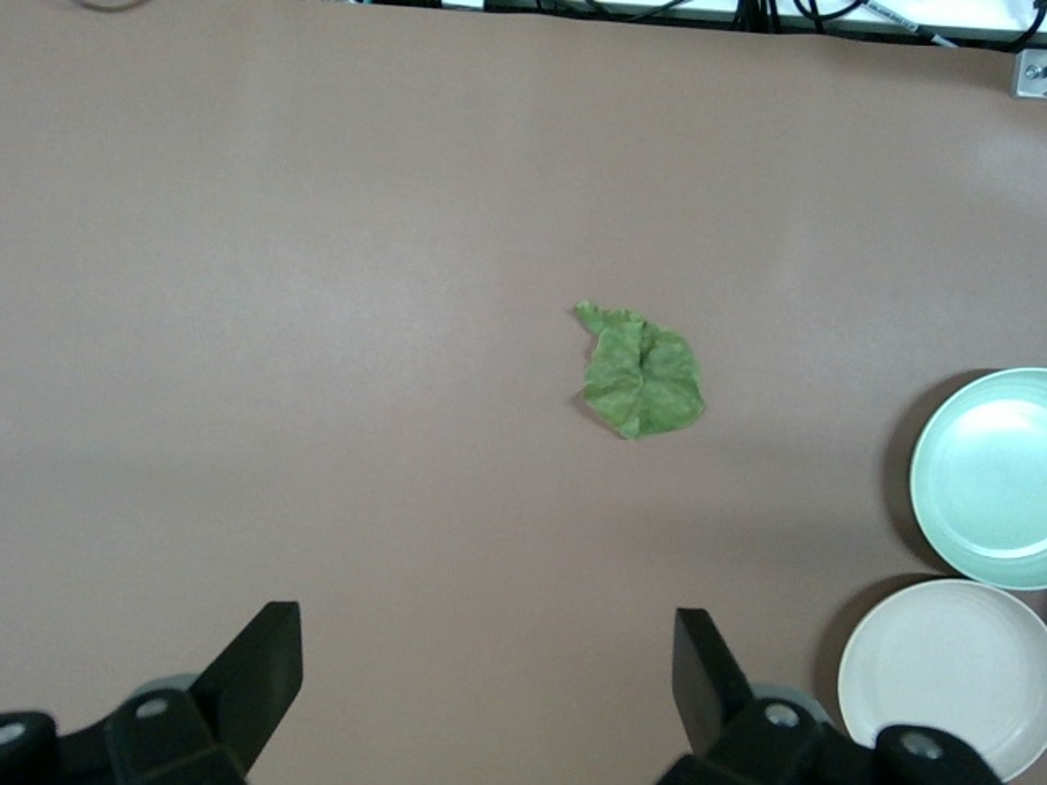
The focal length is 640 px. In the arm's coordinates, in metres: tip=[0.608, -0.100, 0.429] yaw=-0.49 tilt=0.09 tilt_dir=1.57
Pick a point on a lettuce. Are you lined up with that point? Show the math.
Lettuce: pixel (640, 375)
Spot straight below the gripper: (538, 461)
Gap right in the image ≈ 0.095 m
Gap up in the image ≈ 0.078 m
Image right, in the arm's axes = (cos(yaw), sin(yaw)) = (cos(-0.49), sin(-0.49)) = (0.882, -0.471)
Image up, in the arm's axes = (-sin(yaw), cos(yaw)) = (0.471, 0.882)
Move = gap right × image right + gap up × image up = 0.095 × (0.882, -0.471) + 0.078 × (0.471, 0.882) = (0.121, 0.024) m
Target = tip + move = (0.608, -0.100) + (0.121, 0.024) = (0.729, -0.076) m
Distance to move = √(0.121² + 0.024²) = 0.123 m
Lined up (within 0.02 m)? 0.123 ≥ 0.02, so no
